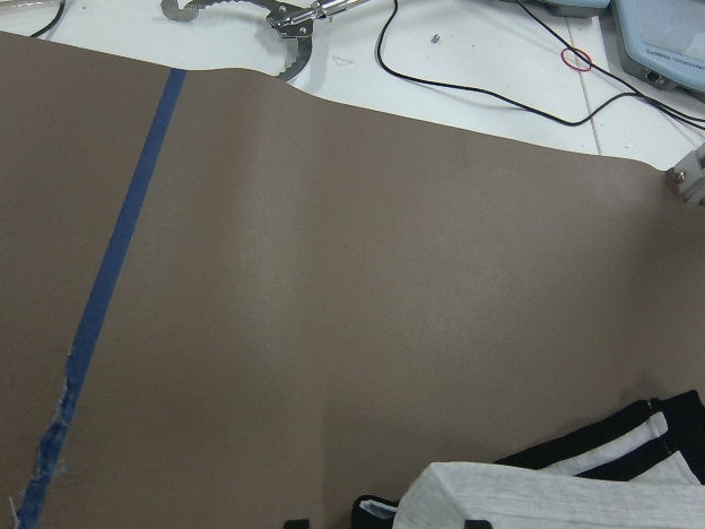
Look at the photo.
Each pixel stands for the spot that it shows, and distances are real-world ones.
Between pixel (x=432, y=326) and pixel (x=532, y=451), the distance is 8 cm.
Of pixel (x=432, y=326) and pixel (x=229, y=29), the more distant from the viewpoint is pixel (x=229, y=29).
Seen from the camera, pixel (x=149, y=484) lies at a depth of 22 cm.
